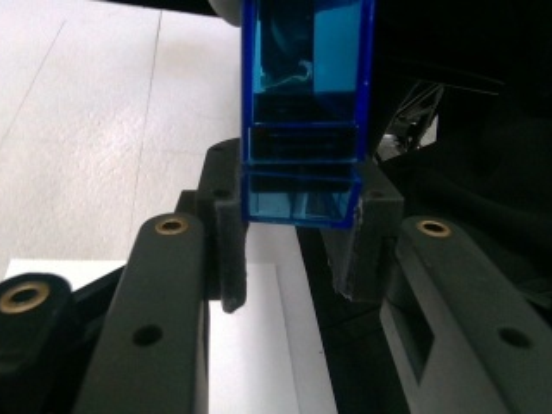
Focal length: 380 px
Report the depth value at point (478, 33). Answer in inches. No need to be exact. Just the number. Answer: 12
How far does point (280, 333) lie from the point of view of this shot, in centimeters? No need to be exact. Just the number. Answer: 21
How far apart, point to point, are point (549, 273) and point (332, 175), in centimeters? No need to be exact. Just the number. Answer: 22
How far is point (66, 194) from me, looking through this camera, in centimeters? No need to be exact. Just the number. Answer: 23
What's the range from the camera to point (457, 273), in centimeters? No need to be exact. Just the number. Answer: 7
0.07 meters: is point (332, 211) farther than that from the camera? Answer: yes
